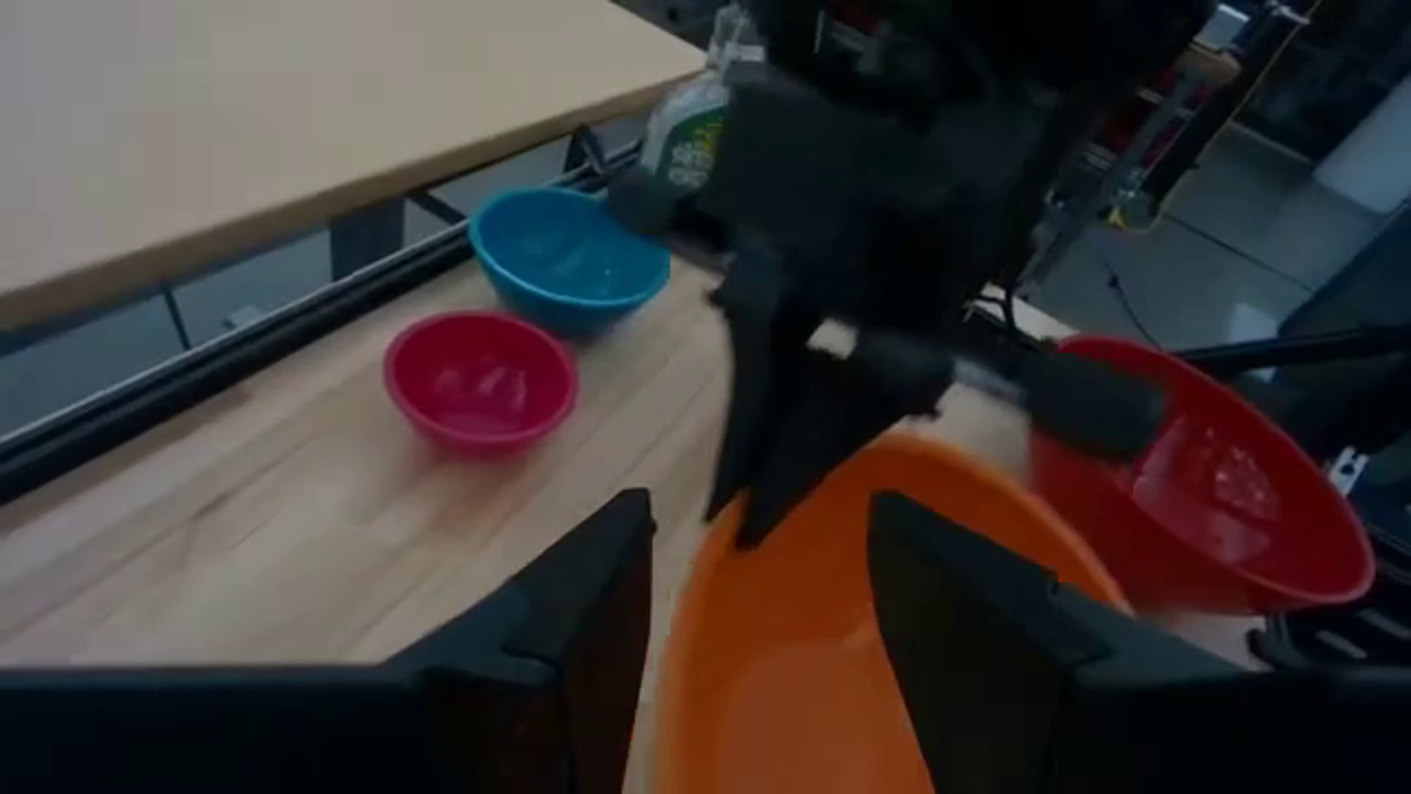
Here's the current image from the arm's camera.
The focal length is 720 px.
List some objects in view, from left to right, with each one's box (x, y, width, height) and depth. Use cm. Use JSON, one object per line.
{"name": "red bowl", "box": [384, 311, 194, 146], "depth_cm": 48.7}
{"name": "blue bowl", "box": [470, 187, 200, 150], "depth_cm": 60.5}
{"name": "red bowl", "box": [1030, 337, 344, 276], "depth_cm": 58.8}

